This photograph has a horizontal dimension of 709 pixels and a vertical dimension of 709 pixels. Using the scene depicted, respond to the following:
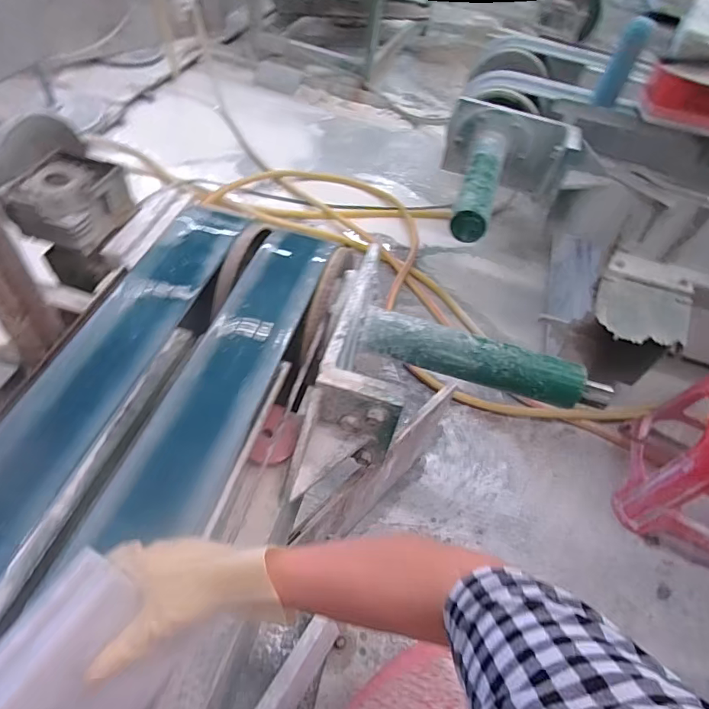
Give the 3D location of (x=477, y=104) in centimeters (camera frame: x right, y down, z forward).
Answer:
(34.4, -70.2, 132.0)

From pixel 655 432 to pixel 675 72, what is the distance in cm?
105.1

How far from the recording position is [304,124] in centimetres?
263.2

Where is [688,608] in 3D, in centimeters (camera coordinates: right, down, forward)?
(88.2, 67.2, 126.0)

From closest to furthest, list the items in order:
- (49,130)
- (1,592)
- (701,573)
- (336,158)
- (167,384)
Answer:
(1,592) → (167,384) → (49,130) → (701,573) → (336,158)

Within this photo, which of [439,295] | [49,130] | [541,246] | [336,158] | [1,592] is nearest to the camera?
[1,592]

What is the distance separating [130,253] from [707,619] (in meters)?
1.612

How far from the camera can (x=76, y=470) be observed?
0.551 m

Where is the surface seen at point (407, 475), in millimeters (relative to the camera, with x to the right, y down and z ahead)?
(154, 353, 1396)

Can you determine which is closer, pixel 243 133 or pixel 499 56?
pixel 499 56

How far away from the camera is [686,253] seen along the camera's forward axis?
55.83 inches

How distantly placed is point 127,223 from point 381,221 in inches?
54.33

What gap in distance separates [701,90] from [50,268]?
1.445 meters

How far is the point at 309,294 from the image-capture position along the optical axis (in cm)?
75.7

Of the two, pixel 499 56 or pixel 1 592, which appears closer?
pixel 1 592

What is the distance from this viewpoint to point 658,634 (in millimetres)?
1246

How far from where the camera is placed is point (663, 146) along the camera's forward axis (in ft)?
4.013

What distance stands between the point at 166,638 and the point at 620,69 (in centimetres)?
149.0

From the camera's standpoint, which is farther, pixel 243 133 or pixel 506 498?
pixel 243 133

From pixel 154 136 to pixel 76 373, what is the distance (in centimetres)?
227.2

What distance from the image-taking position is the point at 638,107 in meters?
1.217

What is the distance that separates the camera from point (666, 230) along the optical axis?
1358 millimetres

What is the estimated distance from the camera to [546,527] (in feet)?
4.447
